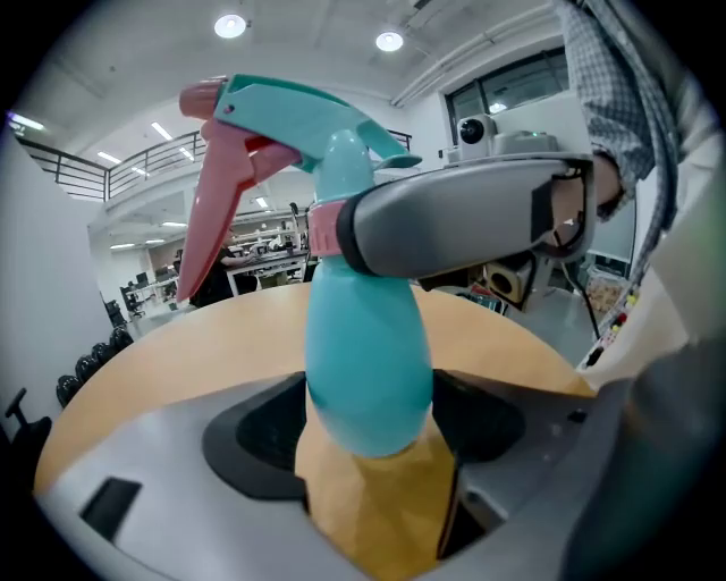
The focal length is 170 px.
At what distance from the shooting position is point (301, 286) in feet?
1.798

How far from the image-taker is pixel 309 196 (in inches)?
155.69

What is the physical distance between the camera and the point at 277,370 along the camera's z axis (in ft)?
0.651

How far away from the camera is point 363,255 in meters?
0.054

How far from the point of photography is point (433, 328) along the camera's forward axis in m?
0.251

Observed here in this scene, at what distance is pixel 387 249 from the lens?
0.164ft

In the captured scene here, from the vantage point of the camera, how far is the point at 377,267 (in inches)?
2.14

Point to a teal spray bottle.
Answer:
(369,364)

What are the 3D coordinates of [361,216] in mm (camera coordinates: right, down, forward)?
(-1, -23, 50)

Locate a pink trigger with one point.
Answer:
(209,216)

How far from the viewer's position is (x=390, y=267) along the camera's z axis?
53 mm
